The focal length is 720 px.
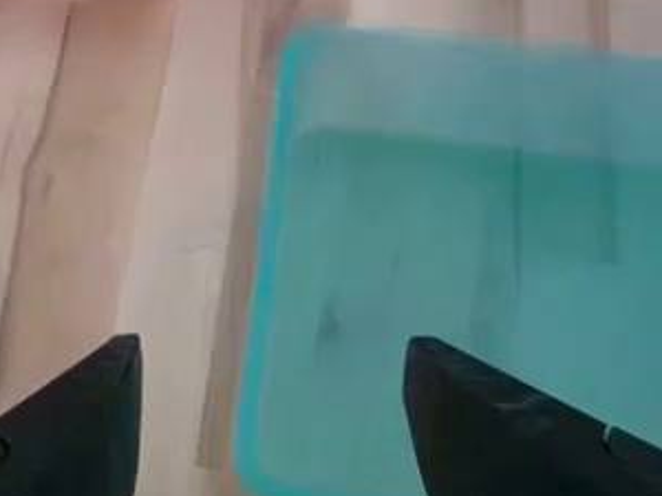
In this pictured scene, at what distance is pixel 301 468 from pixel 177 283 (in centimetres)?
9.5

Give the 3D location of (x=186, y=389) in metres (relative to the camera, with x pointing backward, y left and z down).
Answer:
(-0.298, 0.062, 0.060)

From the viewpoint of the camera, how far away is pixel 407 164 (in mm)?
346

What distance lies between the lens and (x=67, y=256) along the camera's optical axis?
31.0 cm

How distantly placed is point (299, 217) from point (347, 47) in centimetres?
9.5

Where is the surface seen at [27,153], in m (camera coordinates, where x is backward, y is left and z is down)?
(-0.323, 0.145, -0.045)

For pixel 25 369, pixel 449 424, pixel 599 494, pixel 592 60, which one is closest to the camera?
pixel 599 494

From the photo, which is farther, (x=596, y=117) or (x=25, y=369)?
(x=596, y=117)

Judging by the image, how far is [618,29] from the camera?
1.270 ft

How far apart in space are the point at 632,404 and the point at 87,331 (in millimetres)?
233

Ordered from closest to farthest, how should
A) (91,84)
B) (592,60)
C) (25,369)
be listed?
(25,369) < (91,84) < (592,60)

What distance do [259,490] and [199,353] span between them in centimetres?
6.1

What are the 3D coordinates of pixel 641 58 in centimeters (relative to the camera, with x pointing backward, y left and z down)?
(-38.3, -15.1, -9.4)

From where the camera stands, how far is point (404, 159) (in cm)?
34.7

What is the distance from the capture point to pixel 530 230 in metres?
0.343

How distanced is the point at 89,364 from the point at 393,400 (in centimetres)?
23.2

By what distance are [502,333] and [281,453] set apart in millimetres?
109

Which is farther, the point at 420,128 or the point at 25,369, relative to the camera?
the point at 420,128

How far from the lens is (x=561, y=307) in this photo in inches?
13.11

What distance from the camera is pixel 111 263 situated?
12.26 inches

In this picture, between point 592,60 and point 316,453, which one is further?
point 592,60

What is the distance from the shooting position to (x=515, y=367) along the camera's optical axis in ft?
1.054

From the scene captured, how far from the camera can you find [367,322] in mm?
319
